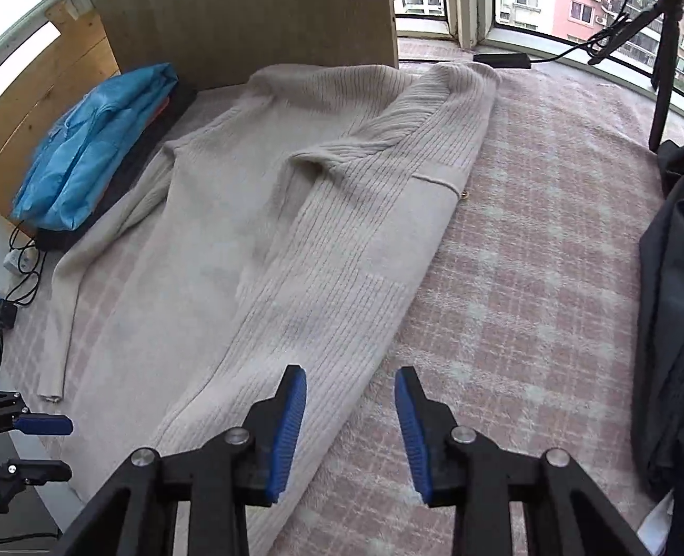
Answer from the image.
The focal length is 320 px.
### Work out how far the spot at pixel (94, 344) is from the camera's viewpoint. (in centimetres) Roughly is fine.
24 cm

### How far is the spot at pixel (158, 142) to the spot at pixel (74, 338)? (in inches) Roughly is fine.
11 in

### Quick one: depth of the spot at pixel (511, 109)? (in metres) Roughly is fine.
0.26 m

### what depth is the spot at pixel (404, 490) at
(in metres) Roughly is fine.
0.15 m

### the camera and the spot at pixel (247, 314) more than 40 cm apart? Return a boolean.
false

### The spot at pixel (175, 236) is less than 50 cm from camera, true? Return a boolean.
true

